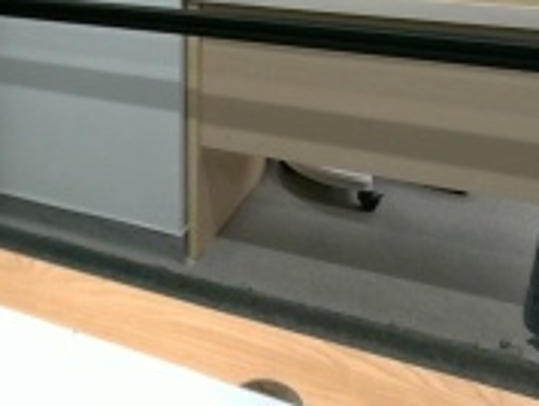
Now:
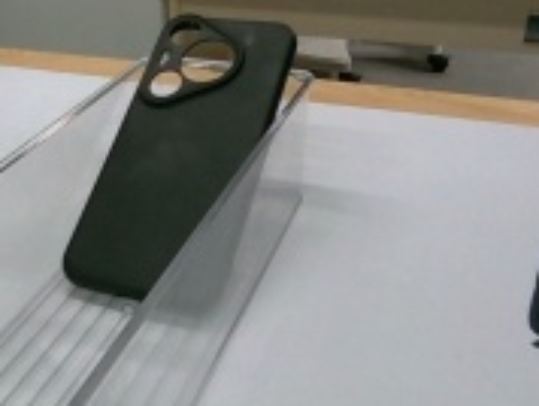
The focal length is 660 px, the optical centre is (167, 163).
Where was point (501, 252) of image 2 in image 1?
out of view
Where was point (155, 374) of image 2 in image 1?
out of view
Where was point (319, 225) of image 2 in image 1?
out of view
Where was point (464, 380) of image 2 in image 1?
out of view
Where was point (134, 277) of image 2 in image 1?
out of view
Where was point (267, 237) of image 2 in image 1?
out of view
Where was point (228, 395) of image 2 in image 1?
out of view
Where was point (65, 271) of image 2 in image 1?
out of view
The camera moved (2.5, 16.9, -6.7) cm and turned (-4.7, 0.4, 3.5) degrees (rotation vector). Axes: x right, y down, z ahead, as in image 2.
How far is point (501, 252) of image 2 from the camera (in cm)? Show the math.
In image 1: out of view, so can't triangulate
Estimated depth: about 31.8 cm
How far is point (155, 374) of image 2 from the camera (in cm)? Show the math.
In image 1: out of view, so can't triangulate
Estimated depth: about 20.5 cm
